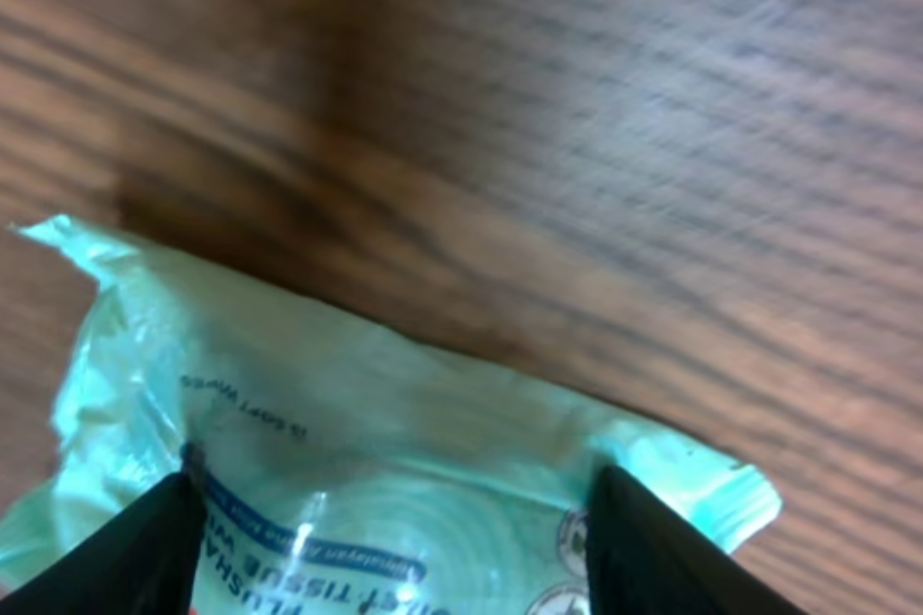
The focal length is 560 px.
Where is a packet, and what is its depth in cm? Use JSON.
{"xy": [405, 460], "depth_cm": 9.4}
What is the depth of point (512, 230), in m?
0.10
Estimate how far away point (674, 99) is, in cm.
8.6
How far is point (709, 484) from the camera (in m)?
0.10
